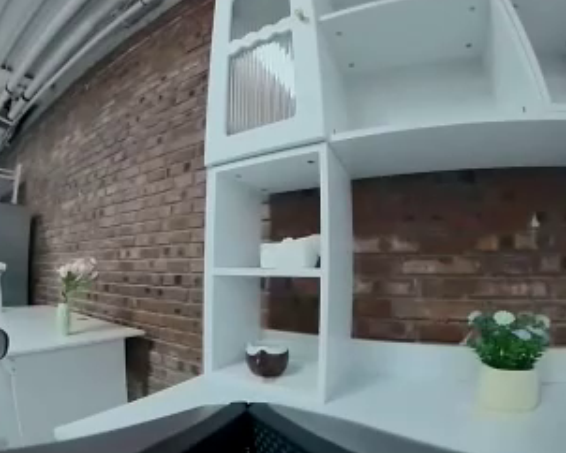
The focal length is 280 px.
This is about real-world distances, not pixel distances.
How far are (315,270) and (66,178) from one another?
6.346ft

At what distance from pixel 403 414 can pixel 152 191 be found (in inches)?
48.01

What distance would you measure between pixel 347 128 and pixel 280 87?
206 mm

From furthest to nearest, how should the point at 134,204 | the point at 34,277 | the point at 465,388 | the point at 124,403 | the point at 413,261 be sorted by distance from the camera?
the point at 34,277, the point at 134,204, the point at 124,403, the point at 413,261, the point at 465,388

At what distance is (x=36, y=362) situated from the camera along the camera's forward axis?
0.647 m

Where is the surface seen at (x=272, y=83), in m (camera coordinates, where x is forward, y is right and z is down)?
(0.622, -0.019, -0.326)

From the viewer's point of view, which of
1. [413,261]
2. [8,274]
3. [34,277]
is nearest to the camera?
[413,261]

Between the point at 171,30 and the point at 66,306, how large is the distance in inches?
58.39

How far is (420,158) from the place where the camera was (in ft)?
1.985

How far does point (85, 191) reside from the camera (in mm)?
1478

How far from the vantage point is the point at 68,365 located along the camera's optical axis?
74.6 centimetres

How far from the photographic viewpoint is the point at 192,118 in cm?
115.5

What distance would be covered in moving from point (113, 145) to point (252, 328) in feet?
4.294

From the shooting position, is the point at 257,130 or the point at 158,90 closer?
the point at 257,130

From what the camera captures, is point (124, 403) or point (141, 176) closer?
point (124, 403)

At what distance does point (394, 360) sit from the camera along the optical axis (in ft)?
2.066

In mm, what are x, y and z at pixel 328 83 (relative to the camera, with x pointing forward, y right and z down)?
(611, 105, -319)

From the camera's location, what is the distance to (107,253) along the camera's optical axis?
1291 mm

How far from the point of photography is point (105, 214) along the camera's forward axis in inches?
52.86

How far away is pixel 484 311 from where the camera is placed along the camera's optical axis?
0.637 m

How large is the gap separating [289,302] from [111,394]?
0.810 metres

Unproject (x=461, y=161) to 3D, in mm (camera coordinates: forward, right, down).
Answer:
(604, 408, -154)

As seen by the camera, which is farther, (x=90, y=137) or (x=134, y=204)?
(x=90, y=137)
